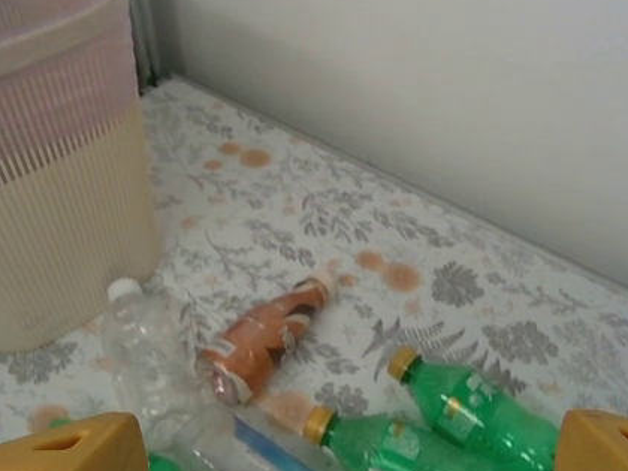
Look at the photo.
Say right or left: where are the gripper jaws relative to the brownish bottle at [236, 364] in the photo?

Right.

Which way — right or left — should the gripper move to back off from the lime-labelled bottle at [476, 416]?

Left.

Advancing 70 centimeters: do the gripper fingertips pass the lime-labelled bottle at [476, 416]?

Yes.

